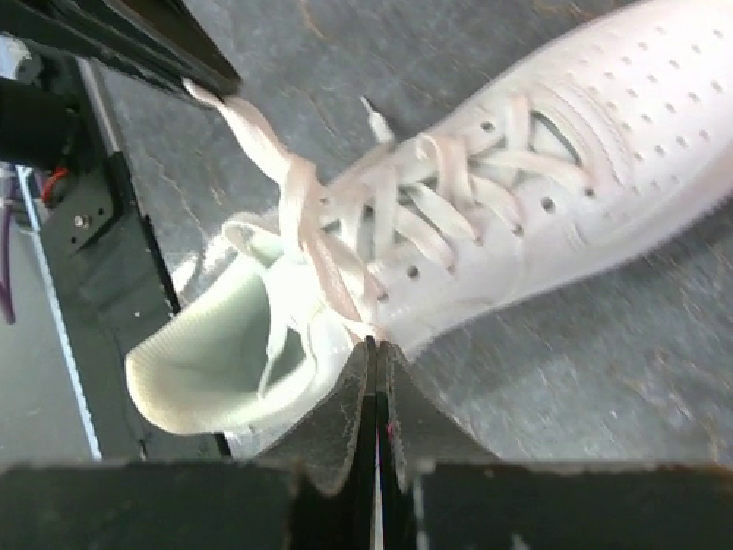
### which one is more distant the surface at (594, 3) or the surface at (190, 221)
surface at (190, 221)

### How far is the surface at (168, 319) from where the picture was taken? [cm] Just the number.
40.2

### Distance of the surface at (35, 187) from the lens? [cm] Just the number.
50.7

